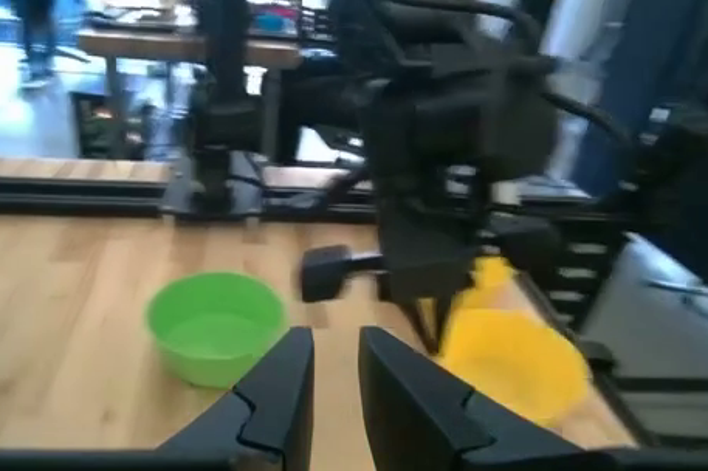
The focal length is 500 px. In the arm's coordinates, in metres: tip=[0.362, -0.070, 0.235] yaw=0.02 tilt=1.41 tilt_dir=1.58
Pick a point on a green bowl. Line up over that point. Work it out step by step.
Green bowl: at (216, 321)
Where the gripper would land: below the image
Offset right in the image: about -0.082 m
Offset up in the image: about 0.319 m
Image right, in the arm's axes = (cos(yaw), sin(yaw)) = (cos(0.02), sin(0.02)) = (1.000, 0.020)
Image up, in the arm's axes = (-sin(yaw), cos(yaw)) = (-0.020, 1.000)
Move = offset right * image right + offset up * image up = -0.082 * (1.000, 0.020) + 0.319 * (-0.020, 1.000) = (-0.088, 0.317) m
Target = tip + move = (0.362, -0.070) + (-0.088, 0.317) = (0.274, 0.247) m
Distance to move = sqrt((-0.088)^2 + 0.317^2) = 0.329 m
Lined up to begin with (within 0.02 m)? 0.329 >= 0.02, so no
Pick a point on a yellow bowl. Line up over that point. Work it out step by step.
Yellow bowl: at (518, 361)
Where the gripper would land: below the image
Offset right in the image: about 0.205 m
Offset up in the image: about 0.277 m
Image right, in the arm's axes = (cos(yaw), sin(yaw)) = (cos(0.02), sin(0.02)) = (1.000, 0.020)
Image up, in the arm's axes = (-sin(yaw), cos(yaw)) = (-0.020, 1.000)
Move = offset right * image right + offset up * image up = 0.205 * (1.000, 0.020) + 0.277 * (-0.020, 1.000) = (0.199, 0.281) m
Target = tip + move = (0.362, -0.070) + (0.199, 0.281) = (0.561, 0.211) m
Distance to move = sqrt(0.199^2 + 0.281^2) = 0.344 m
Lined up to begin with (within 0.02 m)? 0.344 >= 0.02, so no
